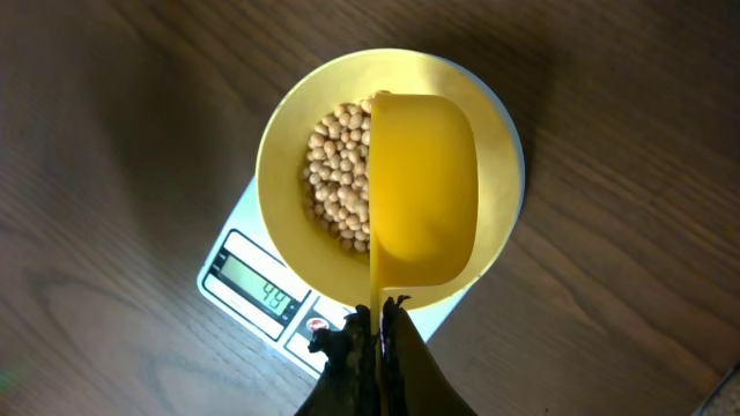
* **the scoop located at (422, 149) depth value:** 10.2 cm.
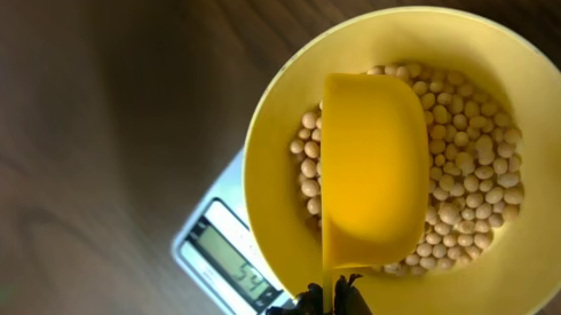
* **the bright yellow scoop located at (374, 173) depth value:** 10.0 cm.
